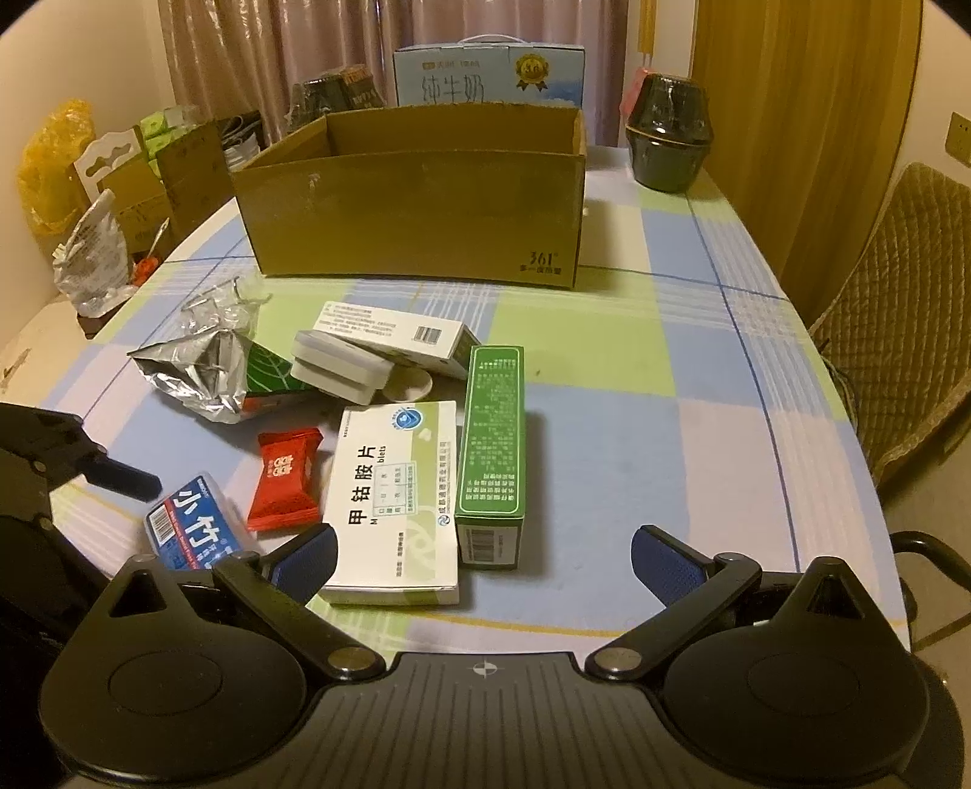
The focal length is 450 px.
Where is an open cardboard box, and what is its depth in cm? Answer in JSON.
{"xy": [419, 195], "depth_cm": 34.7}
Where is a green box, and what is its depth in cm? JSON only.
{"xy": [492, 450], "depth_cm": 21.2}
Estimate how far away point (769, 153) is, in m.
0.63
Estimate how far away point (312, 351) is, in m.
0.25
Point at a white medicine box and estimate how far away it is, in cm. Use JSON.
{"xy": [395, 516], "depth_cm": 22.4}
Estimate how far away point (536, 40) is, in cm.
110.2
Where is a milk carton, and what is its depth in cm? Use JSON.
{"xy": [486, 73], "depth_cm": 50.3}
